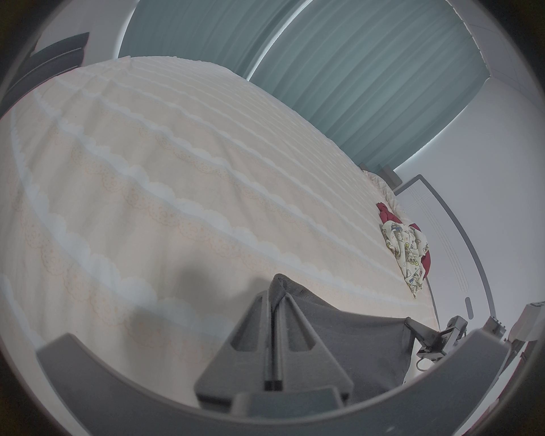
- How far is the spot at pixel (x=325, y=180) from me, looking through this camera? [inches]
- 13.9 inches
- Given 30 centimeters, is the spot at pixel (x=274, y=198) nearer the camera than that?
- yes
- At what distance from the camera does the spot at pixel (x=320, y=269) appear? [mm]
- 170 millimeters
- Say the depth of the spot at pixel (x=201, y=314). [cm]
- 8.1 centimeters
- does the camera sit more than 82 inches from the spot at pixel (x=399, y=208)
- no
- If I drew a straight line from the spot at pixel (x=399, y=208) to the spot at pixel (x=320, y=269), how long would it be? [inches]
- 43.0 inches
